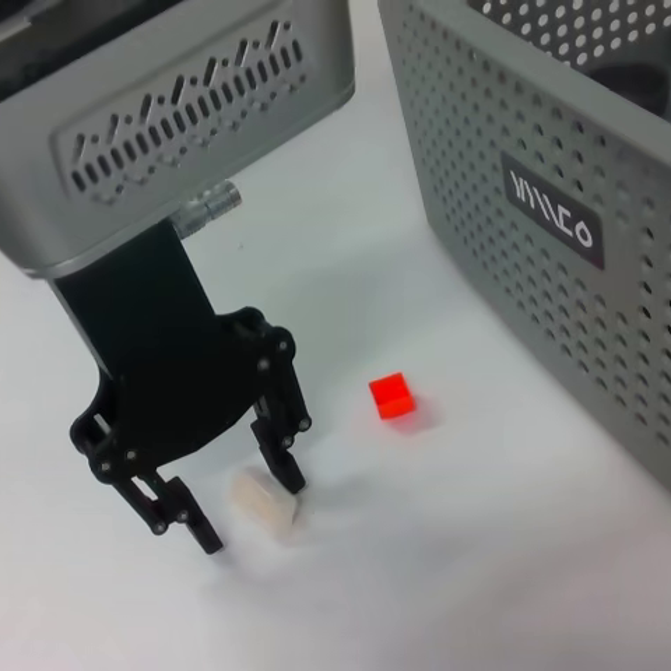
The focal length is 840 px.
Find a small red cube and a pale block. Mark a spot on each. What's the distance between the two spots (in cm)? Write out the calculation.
Small red cube: at (392, 396), depth ≈ 37.1 cm
Pale block: at (264, 501), depth ≈ 36.6 cm
Offset in the image plane ≈ 7.2 cm
Depth offset = 37.1 − 36.6 = 0.5 cm
Straight-line distance = √(offset in the image plane² + depth offset²) = √(7.2² + 0.5²) = 7.2 cm
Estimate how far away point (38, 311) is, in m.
0.522
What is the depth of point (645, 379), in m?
0.279
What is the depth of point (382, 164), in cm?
51.4
